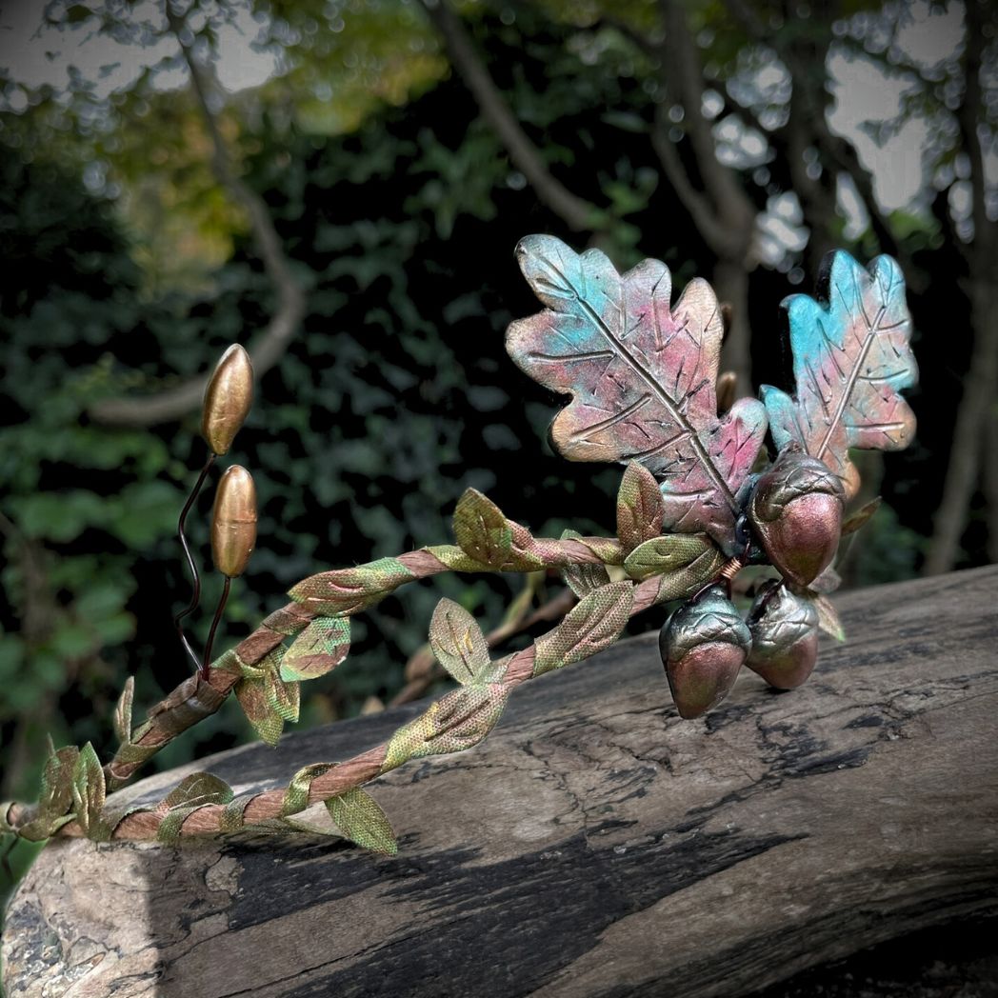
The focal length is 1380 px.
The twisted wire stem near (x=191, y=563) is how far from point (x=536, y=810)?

about 3.2 inches

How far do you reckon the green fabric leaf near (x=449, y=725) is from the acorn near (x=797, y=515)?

about 3.0 inches

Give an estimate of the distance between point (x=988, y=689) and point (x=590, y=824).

about 3.5 inches

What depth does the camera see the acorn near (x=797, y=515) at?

about 10.4 inches

